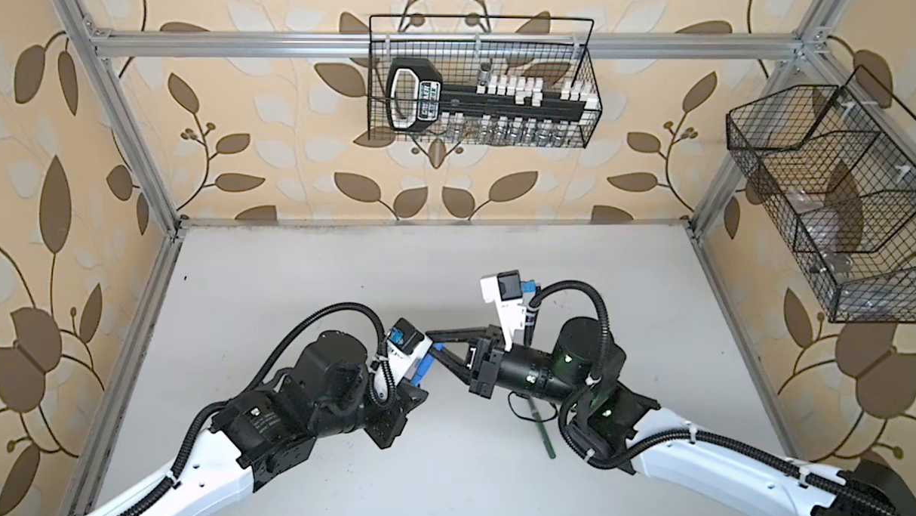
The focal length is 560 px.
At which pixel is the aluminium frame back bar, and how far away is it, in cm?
(543, 44), 91.5 cm
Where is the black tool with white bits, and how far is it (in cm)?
(517, 93), 83.2 cm
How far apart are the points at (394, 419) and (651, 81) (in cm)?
77.2
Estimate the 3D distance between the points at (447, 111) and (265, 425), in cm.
56.0
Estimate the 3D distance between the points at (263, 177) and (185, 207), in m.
0.211
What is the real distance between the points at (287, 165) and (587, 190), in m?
0.639
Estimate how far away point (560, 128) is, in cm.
88.2
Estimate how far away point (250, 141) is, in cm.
110.6
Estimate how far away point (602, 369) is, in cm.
56.1
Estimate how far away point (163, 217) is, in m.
1.223
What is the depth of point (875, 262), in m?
0.755
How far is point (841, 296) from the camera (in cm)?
65.3
